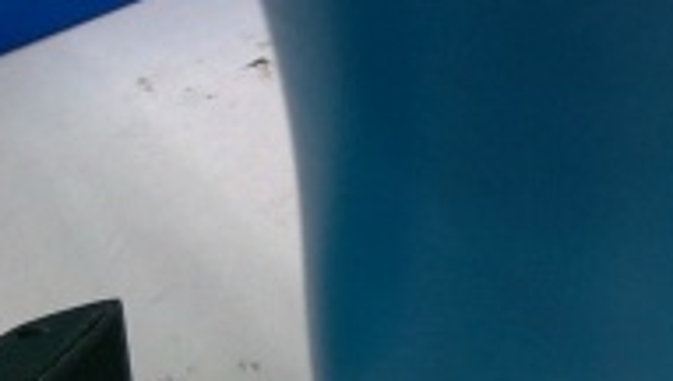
Find the distance between the spot at pixel <33, 259> and the camera. (Unit: millimetres) Reply in plain English.
The distance from the camera to the spot at pixel <33, 259> is 226mm.
Can you tell how far the spot at pixel <213, 343> is from the camera in millimetres? Reply in plain English.
The z-distance from the camera to the spot at pixel <213, 343> is 189mm.
Under 400mm from the camera, the spot at pixel <294, 301>? Yes or no?
yes
distance from camera to the spot at pixel <287, 252> in millimetres? Reply in plain English.
The estimated depth of the spot at pixel <287, 252> from the camera is 211mm.
Estimate how far the spot at pixel <170, 329> lies from the spot at pixel <33, 259> in the physical scene. (Unit: millimetres) Reply in plain English.
Between the spot at pixel <33, 259> and the spot at pixel <170, 329>, the distance is 55mm.
